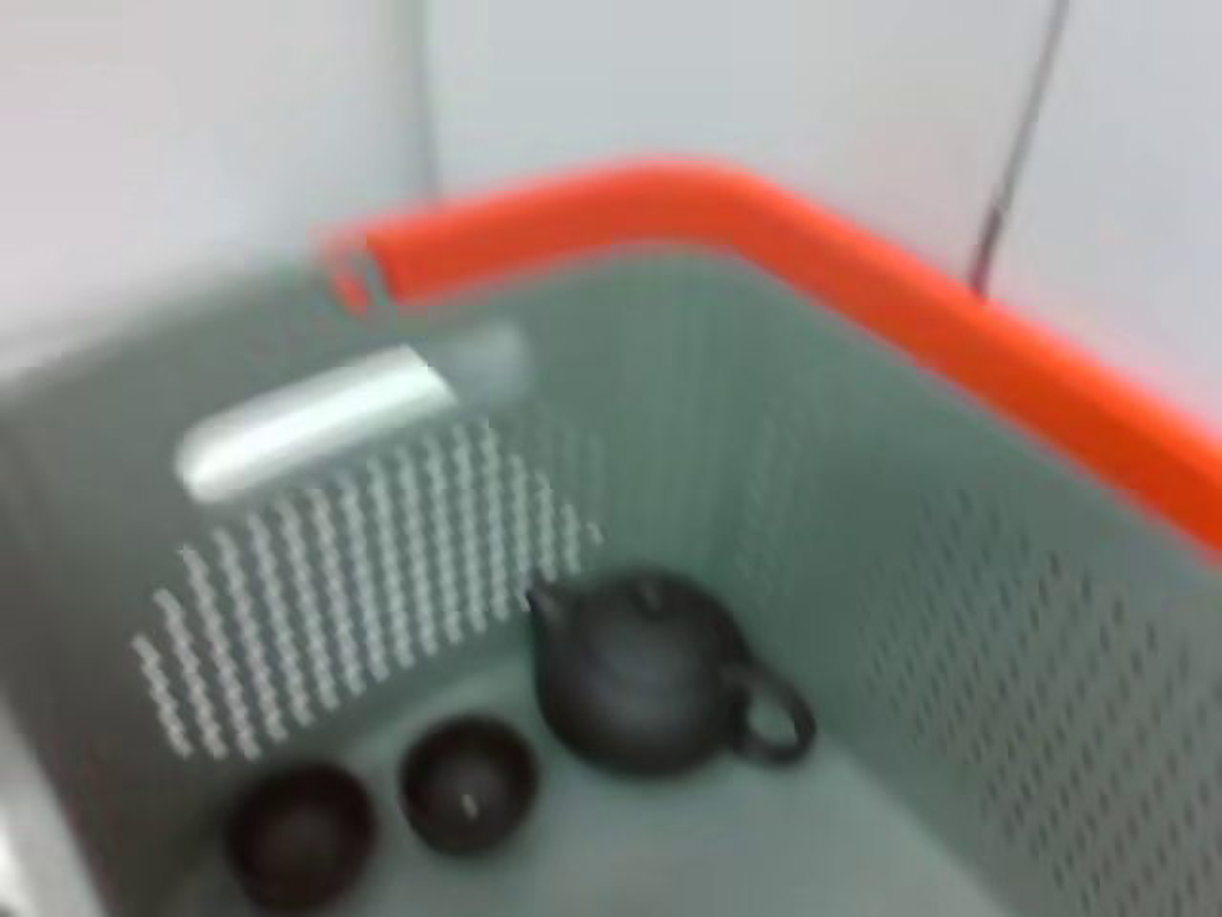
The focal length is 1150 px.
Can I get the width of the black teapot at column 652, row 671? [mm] ~84 mm
